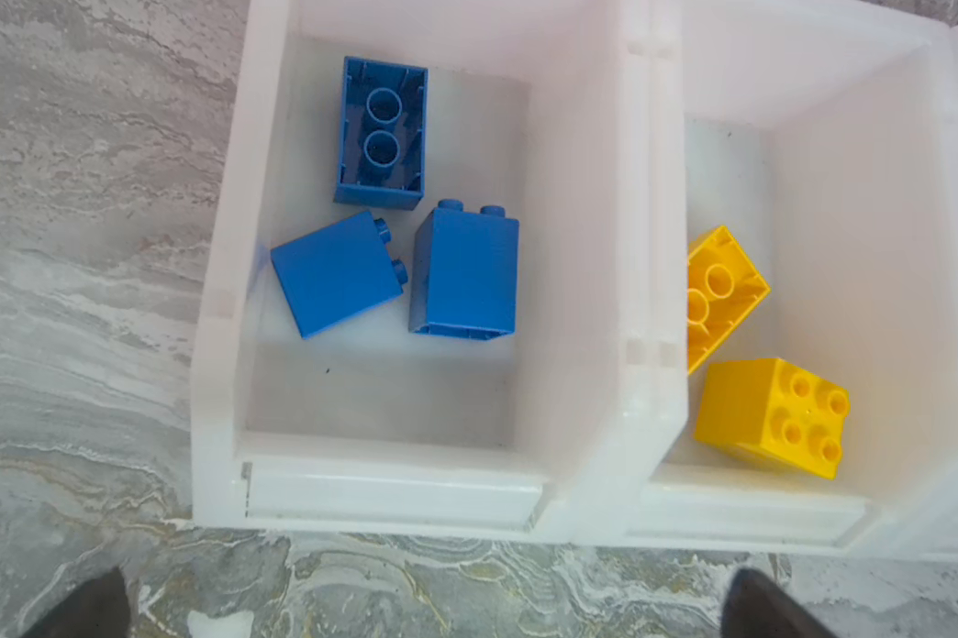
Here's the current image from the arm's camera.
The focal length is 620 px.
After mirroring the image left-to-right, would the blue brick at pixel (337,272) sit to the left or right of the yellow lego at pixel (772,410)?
Right
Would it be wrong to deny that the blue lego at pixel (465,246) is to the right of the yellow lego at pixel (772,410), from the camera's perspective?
No
